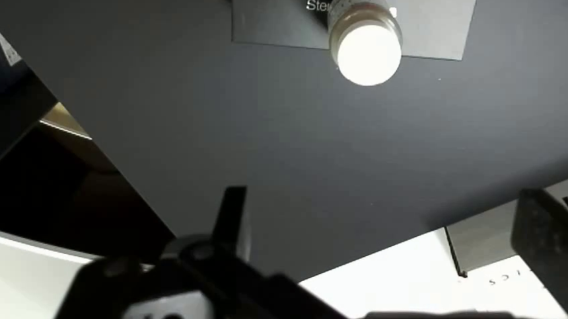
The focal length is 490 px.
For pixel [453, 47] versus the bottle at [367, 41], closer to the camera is the bottle at [367, 41].
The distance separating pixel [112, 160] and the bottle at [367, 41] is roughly 16.4 inches.
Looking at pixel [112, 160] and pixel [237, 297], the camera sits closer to pixel [237, 297].
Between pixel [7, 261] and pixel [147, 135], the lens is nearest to pixel [147, 135].
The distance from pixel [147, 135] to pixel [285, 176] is 6.9 inches.
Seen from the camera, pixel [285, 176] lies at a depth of 24.4 inches.
